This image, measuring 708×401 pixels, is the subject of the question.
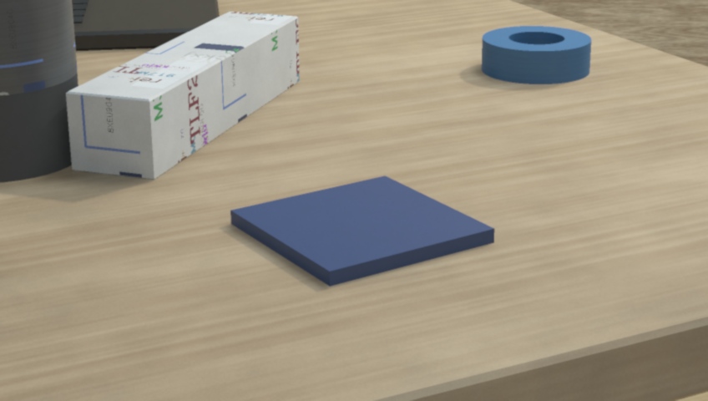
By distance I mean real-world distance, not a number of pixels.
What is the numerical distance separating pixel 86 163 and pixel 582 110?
10.18 inches

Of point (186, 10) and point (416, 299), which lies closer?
point (416, 299)

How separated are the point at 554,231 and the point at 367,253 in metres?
0.084

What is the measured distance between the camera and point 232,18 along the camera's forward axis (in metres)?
0.748

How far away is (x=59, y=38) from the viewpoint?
0.610 m

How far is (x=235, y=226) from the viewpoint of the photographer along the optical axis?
21.91 inches

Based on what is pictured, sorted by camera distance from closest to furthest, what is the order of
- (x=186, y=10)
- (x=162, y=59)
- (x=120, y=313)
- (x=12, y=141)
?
1. (x=120, y=313)
2. (x=12, y=141)
3. (x=162, y=59)
4. (x=186, y=10)

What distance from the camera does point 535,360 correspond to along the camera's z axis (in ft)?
1.453

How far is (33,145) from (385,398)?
26.0 centimetres

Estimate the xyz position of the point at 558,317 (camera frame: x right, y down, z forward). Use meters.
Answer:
(0.071, 0.041, 0.473)

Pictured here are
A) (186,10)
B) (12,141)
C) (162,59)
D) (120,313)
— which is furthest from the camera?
(186,10)

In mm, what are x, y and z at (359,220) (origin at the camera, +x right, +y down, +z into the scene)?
(2, 8, 546)

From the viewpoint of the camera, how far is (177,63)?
0.656m

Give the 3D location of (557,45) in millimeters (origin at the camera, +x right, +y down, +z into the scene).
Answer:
(114, -87, 763)

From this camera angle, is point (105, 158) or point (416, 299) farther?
point (105, 158)

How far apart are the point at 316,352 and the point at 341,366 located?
0.013 metres

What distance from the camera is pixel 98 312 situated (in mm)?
479

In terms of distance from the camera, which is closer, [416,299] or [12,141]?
[416,299]

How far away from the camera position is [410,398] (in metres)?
0.422

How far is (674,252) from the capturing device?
1.731ft

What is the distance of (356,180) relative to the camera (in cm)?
60.9

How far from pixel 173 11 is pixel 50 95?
287mm

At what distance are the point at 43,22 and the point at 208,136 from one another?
0.101 m
